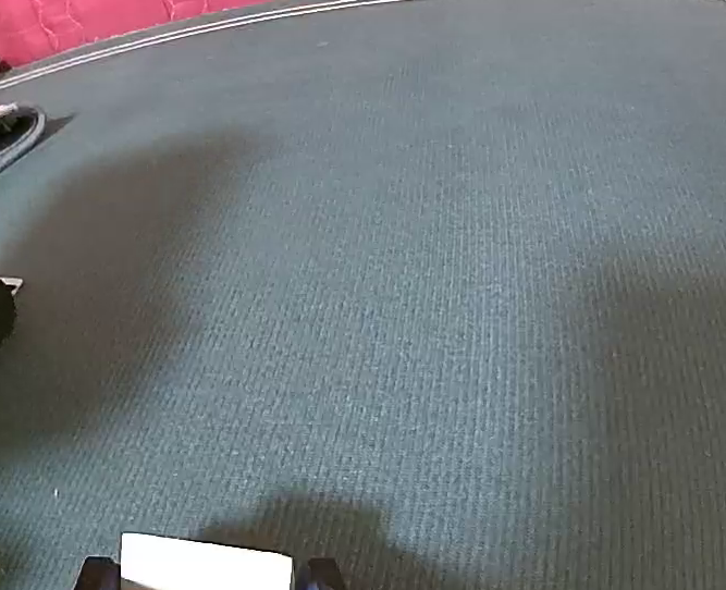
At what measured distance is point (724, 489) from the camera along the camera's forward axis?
0.420 feet

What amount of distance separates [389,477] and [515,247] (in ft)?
0.280

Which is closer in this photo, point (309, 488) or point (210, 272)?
point (309, 488)

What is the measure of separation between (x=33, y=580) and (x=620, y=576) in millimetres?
130

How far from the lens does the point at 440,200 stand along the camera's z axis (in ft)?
0.718

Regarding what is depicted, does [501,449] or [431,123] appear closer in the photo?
[501,449]

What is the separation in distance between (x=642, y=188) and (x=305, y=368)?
129mm

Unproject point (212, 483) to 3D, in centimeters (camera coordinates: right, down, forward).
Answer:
(-3.4, 4.3, 14.8)

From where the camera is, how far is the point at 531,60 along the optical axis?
0.296 m

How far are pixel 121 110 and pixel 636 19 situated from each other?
28.4 centimetres

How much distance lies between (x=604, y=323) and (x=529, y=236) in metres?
0.041

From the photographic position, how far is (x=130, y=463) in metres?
0.155

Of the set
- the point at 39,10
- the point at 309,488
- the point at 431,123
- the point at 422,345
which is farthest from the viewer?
the point at 39,10

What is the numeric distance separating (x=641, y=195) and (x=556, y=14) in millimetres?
177

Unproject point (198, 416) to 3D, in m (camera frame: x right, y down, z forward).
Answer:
(-0.041, 0.031, 0.165)

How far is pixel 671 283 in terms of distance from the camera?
17.6 cm

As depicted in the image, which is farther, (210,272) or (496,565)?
(210,272)

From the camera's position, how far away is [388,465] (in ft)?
0.479

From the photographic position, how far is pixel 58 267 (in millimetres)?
229

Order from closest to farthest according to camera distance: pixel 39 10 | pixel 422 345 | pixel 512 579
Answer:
pixel 512 579 → pixel 422 345 → pixel 39 10

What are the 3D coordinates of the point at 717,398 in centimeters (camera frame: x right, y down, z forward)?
(8.8, 2.1, 14.6)

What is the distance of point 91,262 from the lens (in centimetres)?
22.6

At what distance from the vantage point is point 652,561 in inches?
4.70
